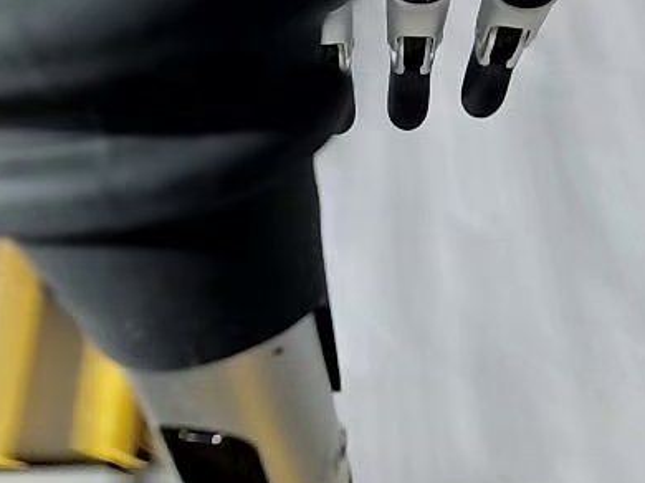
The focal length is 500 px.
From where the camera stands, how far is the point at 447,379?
0.80 metres

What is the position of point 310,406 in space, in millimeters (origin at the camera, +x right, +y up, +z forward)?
(-2, -26, 81)

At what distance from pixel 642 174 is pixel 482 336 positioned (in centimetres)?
32.5

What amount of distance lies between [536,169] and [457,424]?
1.331ft

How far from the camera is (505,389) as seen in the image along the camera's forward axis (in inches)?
27.68

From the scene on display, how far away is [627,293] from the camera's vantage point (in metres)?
0.56

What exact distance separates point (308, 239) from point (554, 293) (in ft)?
2.18

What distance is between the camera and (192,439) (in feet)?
0.25

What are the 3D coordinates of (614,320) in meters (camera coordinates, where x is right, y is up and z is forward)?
(0.348, -0.094, 0.574)

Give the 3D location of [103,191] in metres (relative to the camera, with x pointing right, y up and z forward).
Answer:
(-0.023, 0.005, 0.054)

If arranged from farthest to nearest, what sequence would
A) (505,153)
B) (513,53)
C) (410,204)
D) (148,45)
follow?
(410,204) > (505,153) > (513,53) > (148,45)

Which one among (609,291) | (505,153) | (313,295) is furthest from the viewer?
(505,153)

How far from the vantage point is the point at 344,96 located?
65mm

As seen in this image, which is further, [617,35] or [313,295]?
[617,35]

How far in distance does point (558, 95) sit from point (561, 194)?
148mm

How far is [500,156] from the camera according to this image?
2.490 feet

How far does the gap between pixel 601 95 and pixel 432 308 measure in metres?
0.43

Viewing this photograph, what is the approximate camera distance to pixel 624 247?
57.3 cm

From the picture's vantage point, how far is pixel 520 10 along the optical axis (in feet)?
0.40

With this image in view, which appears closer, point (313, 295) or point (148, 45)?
point (148, 45)

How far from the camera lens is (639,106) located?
57.3 cm

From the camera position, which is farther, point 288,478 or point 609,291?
point 609,291

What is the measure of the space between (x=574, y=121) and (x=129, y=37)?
2.359ft
